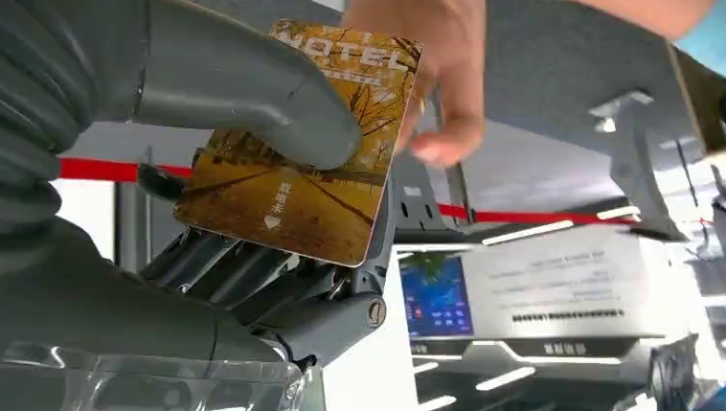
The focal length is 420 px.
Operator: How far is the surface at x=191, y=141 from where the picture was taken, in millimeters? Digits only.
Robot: 2684
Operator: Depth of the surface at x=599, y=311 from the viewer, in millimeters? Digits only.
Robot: 6719
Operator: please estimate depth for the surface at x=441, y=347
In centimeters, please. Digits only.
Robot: 875.9
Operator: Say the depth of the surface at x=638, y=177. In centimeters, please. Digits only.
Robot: 278.2
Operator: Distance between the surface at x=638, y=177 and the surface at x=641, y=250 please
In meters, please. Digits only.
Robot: 4.478
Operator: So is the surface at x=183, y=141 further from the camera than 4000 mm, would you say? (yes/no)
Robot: No
